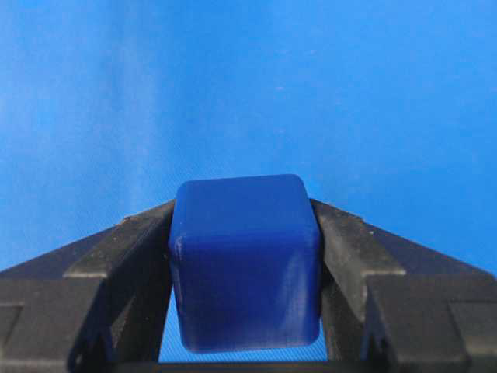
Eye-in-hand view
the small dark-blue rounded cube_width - 4 centimeters.
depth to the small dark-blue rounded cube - 12 centimeters.
